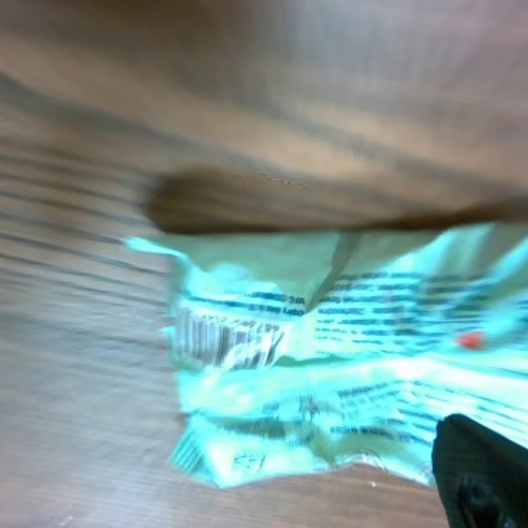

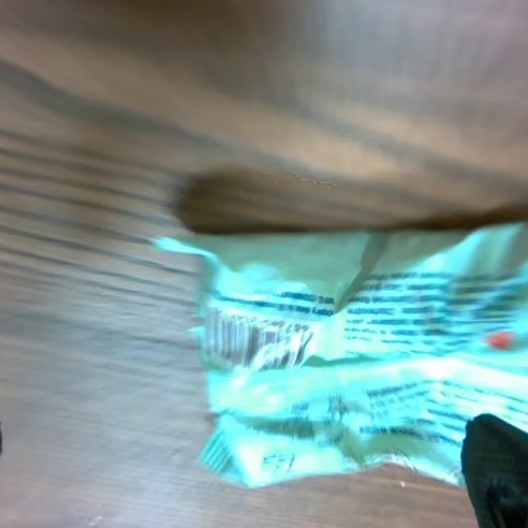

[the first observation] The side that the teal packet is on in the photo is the right.
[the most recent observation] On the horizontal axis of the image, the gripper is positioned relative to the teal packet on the left.
